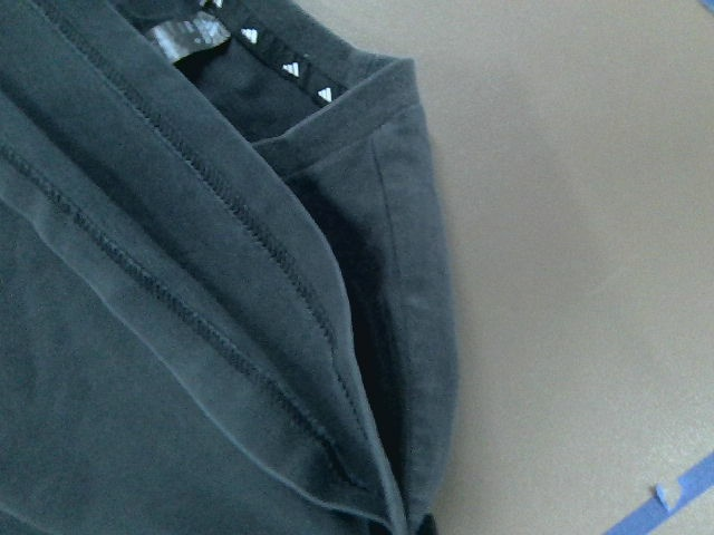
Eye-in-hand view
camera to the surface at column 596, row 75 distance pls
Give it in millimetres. 193 millimetres
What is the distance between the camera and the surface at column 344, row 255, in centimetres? 19.1 centimetres
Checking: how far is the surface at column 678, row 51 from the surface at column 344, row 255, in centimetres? 14.6 centimetres
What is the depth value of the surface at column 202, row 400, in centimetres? 17.8 centimetres
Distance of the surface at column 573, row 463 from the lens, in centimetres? 19.5 centimetres
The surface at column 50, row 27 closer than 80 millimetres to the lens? Nope
